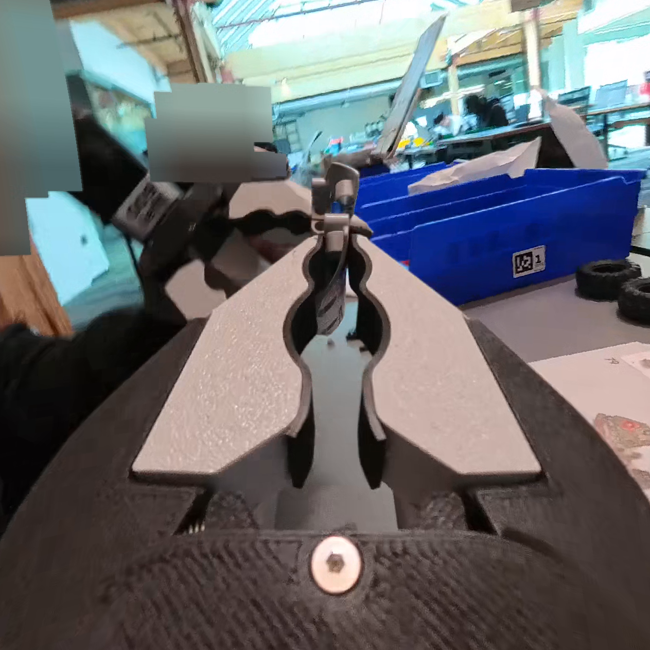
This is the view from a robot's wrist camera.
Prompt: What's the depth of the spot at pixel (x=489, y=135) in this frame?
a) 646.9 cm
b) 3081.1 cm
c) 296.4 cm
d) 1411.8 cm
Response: c

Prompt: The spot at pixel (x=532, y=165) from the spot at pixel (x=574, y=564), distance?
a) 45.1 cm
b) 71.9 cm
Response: b

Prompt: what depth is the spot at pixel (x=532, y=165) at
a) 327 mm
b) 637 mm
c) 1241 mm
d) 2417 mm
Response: b

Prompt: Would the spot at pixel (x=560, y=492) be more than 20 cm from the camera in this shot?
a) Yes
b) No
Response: b

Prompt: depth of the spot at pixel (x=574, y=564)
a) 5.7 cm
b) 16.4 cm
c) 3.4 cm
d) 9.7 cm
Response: a

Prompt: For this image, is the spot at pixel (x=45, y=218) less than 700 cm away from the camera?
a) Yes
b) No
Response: a

